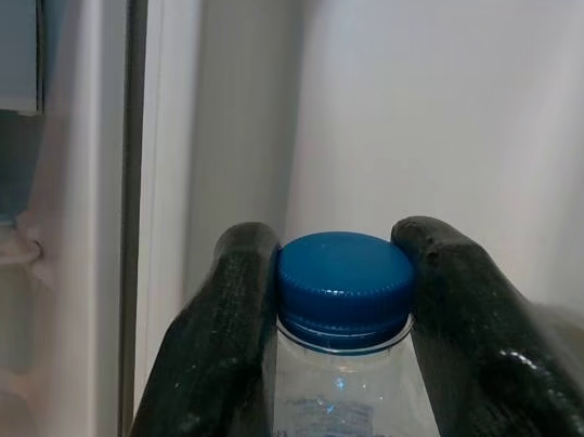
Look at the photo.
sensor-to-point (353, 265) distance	86 millimetres
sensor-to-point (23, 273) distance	341 millimetres
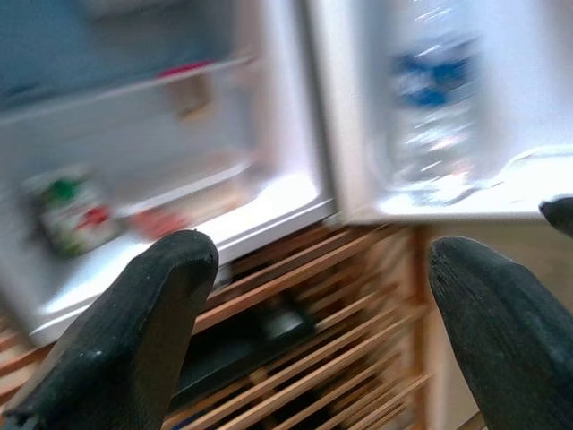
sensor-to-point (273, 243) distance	519 millimetres
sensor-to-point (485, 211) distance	318 millimetres
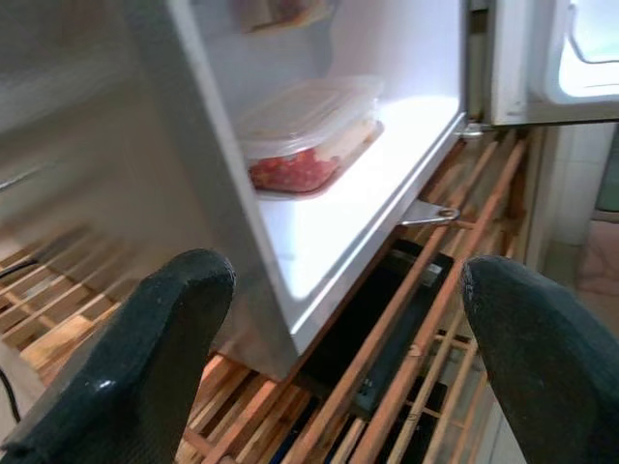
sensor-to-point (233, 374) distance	273 millimetres
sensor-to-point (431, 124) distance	463 millimetres
